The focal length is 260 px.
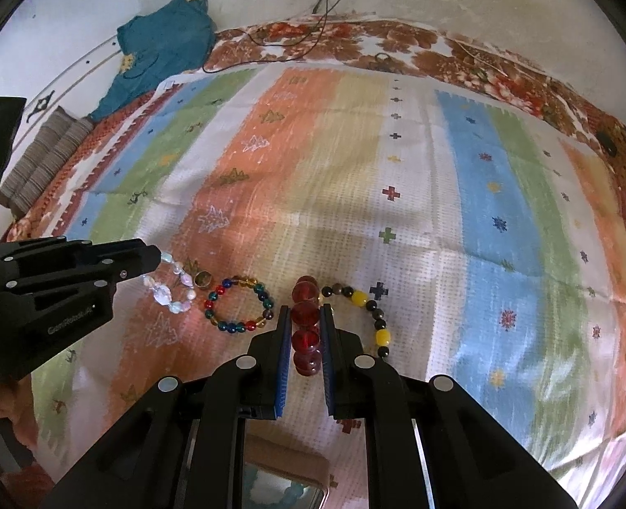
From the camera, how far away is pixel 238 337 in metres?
0.210

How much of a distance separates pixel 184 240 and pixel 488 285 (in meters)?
0.326

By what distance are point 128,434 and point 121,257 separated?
0.111 meters

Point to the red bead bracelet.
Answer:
[305, 326]

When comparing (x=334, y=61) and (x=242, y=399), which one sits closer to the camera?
(x=242, y=399)

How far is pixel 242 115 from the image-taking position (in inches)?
14.32

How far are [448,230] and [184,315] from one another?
0.914 ft

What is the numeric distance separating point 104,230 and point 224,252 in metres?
0.219

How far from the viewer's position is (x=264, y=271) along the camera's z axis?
238 millimetres

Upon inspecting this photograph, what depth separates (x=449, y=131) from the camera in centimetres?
32.0

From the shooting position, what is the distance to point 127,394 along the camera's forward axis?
6.73 inches

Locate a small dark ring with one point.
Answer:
[203, 278]

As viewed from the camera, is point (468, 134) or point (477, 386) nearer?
point (477, 386)

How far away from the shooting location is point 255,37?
56.5 centimetres

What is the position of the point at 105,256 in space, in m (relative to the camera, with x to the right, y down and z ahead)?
(-0.120, 0.001, 0.112)

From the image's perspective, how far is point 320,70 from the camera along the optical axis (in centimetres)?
43.6

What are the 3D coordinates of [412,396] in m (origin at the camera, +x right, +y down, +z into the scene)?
(0.031, 0.044, 0.066)

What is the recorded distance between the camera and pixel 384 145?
0.306 metres

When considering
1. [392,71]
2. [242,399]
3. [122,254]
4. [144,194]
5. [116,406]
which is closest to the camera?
[242,399]

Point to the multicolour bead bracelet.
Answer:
(238, 306)

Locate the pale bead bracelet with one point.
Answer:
(170, 287)
